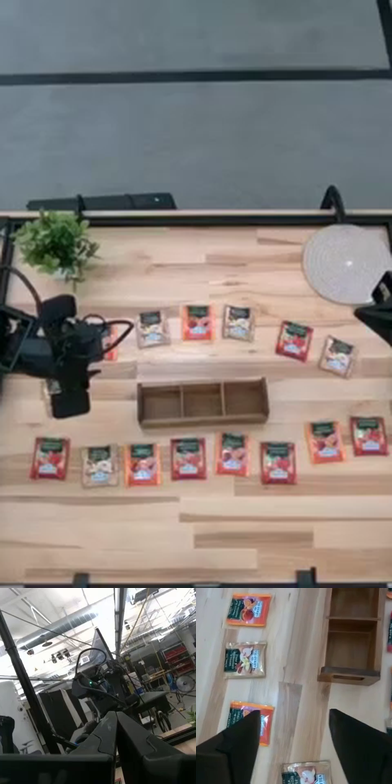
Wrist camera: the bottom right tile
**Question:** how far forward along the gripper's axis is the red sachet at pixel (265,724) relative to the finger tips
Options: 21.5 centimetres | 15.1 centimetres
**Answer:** 15.1 centimetres

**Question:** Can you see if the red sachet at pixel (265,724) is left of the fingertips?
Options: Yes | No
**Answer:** Yes

